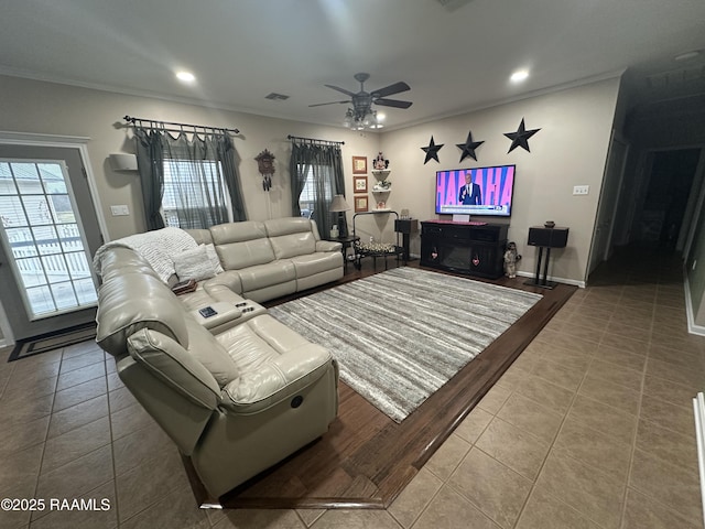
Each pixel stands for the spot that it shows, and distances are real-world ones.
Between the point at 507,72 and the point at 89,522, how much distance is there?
474 cm

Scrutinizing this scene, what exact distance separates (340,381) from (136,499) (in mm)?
1249

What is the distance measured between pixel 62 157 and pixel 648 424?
5380 mm

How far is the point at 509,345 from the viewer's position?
8.00 feet

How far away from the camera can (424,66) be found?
2.81 m

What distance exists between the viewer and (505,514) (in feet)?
3.97

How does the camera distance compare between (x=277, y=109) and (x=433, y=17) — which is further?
(x=277, y=109)

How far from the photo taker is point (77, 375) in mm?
2291

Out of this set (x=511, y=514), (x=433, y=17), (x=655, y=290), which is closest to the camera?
(x=511, y=514)

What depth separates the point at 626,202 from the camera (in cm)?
571

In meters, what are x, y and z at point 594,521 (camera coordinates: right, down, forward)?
(1.04, 1.11, 1.17)

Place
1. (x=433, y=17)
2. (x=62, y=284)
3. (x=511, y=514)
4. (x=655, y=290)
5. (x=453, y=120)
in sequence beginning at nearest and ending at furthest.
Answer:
(x=511, y=514)
(x=433, y=17)
(x=62, y=284)
(x=655, y=290)
(x=453, y=120)

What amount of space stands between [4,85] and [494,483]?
494 cm

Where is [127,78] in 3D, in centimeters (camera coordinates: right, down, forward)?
(-236, -195, 285)

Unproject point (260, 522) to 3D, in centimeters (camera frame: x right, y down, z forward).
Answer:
(-41, 115, 121)

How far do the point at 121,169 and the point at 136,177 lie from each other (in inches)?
7.3

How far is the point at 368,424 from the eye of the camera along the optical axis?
1.69 m

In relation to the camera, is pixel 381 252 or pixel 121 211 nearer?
pixel 121 211

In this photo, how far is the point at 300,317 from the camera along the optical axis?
309cm

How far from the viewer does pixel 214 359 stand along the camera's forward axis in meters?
1.25

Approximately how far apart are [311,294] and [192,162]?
236cm

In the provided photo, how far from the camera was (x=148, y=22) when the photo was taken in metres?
1.96

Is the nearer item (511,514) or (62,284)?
(511,514)
